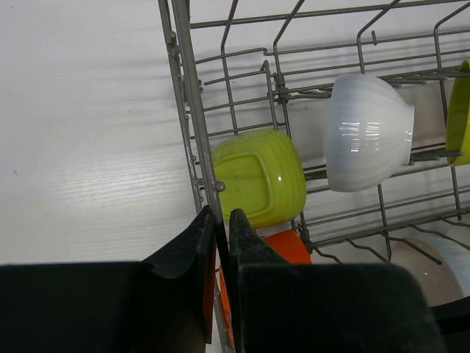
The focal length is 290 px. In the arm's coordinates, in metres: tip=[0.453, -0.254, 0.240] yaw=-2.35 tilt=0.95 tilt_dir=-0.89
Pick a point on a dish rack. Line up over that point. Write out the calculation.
Dish rack: pixel (192, 96)
Going straight down, the gripper lands at: (206, 202)
Gap right in the image ≈ -0.017 m
Gap up in the image ≈ 0.052 m
Image right, in the arm's axes = (cos(yaw), sin(yaw)) = (cos(-2.35), sin(-2.35)) = (-0.703, -0.711)
Image up, in the arm's axes = (-sin(yaw), cos(yaw)) = (0.711, -0.703)
Move = gap right × image right + gap up × image up = -0.017 × (-0.703, -0.711) + 0.052 × (0.711, -0.703) = (0.049, -0.024) m
Target = tip + move = (0.453, -0.254) + (0.049, -0.024) = (0.502, -0.278) m
Length of the move = √(0.049² + (-0.024)²) = 0.055 m
Lined up before moving (within 0.02 m)? 0.055 ≥ 0.02, so no
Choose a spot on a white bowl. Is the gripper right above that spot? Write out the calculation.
White bowl: pixel (367, 132)
Going straight down, the gripper lands at: (206, 202)
Gap right in the image ≈ 0.125 m
Gap up in the image ≈ 0.060 m
Image right, in the arm's axes = (cos(yaw), sin(yaw)) = (cos(-2.35), sin(-2.35)) = (-0.703, -0.711)
Image up, in the arm's axes = (-sin(yaw), cos(yaw)) = (0.711, -0.703)
Move = gap right × image right + gap up × image up = 0.125 × (-0.703, -0.711) + 0.060 × (0.711, -0.703) = (-0.045, -0.131) m
Target = tip + move = (0.453, -0.254) + (-0.045, -0.131) = (0.408, -0.385) m
Length of the move = √((-0.045)² + (-0.131)²) = 0.139 m
Lined up (within 0.02 m)? 0.139 ≥ 0.02, so no
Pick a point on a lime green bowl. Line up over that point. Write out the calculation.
Lime green bowl: pixel (257, 176)
Going straight down, the gripper lands at: (206, 202)
Gap right in the image ≈ 0.040 m
Gap up in the image ≈ 0.025 m
Image right, in the arm's axes = (cos(yaw), sin(yaw)) = (cos(-2.35), sin(-2.35)) = (-0.703, -0.711)
Image up, in the arm's axes = (-sin(yaw), cos(yaw)) = (0.711, -0.703)
Move = gap right × image right + gap up × image up = 0.040 × (-0.703, -0.711) + 0.025 × (0.711, -0.703) = (-0.010, -0.046) m
Target = tip + move = (0.453, -0.254) + (-0.010, -0.046) = (0.443, -0.300) m
Length of the move = √((-0.010)² + (-0.046)²) = 0.047 m
Lined up before moving (within 0.02 m)? 0.047 ≥ 0.02, so no
